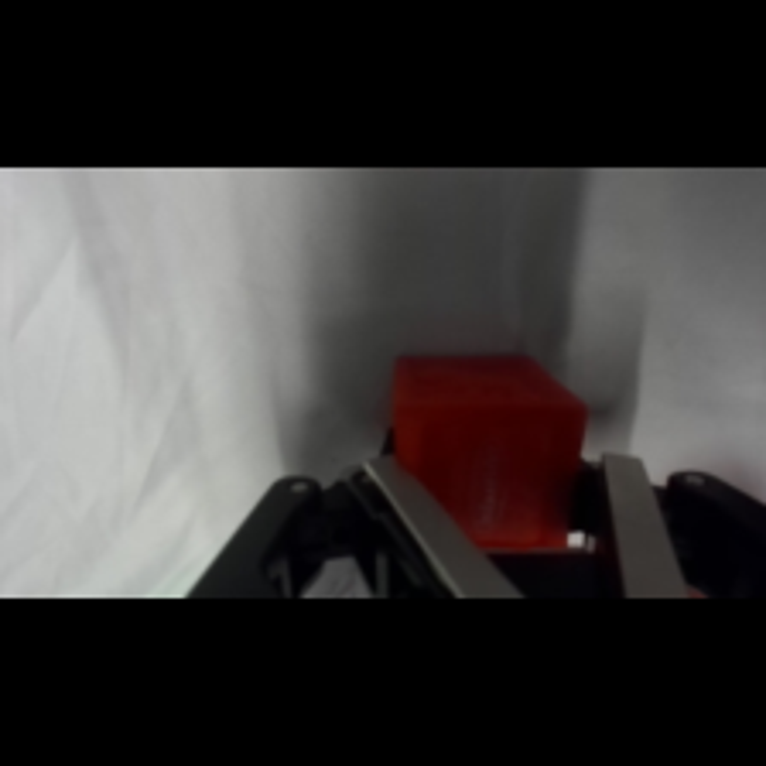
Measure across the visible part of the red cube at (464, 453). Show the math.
Physical size ~ 5.1 cm
Edge pixels: (398, 453), (579, 453)
Size in pixels = 579 - 398 = 181 px
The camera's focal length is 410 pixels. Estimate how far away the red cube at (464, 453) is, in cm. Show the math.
Depth = focal length * physical size / size in pixels = 410 * 5.1 / 181 = 11.6 cm
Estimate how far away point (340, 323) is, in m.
0.16
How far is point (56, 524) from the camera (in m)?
0.19
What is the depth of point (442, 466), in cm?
11.6
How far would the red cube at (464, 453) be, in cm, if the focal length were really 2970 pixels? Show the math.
Depth = focal length * physical size / size in pixels = 2970 * 5.1 / 181 = 83.7 cm
